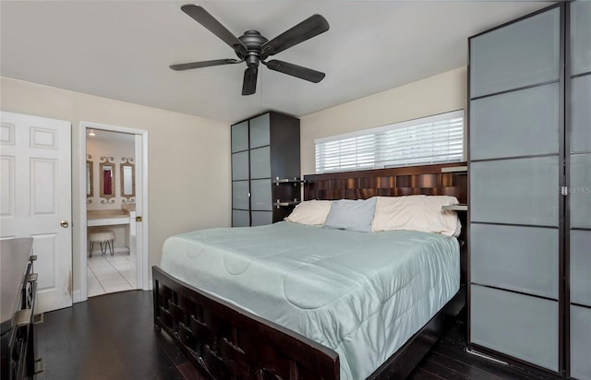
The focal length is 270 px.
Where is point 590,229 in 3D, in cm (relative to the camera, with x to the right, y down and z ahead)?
(190, 25, 175)

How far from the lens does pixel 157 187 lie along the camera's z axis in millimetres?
3941

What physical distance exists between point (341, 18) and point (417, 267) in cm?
186

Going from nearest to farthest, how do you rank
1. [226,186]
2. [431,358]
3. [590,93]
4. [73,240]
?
[590,93] < [431,358] < [73,240] < [226,186]

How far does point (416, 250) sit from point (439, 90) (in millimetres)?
1985

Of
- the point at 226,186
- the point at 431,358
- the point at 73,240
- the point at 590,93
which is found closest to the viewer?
the point at 590,93

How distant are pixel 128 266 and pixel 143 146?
241 cm

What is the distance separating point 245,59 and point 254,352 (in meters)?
2.02

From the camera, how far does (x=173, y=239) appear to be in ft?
8.02

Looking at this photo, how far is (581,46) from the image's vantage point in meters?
1.76

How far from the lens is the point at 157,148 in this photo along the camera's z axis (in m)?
3.94

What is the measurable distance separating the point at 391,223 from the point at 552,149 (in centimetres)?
134

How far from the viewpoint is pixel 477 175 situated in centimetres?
220

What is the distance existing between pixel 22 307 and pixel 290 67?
223 cm

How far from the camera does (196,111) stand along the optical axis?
4.12 m

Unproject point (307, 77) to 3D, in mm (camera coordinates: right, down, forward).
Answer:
(107, -971, 2322)

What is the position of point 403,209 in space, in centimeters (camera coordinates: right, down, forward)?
(111, 20, 278)

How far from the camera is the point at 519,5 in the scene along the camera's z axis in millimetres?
1897

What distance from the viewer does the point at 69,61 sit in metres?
2.56

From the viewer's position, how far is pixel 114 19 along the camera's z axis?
6.49 feet

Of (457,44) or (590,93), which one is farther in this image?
(457,44)

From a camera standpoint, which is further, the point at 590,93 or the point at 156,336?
the point at 156,336

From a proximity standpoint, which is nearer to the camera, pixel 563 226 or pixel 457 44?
pixel 563 226
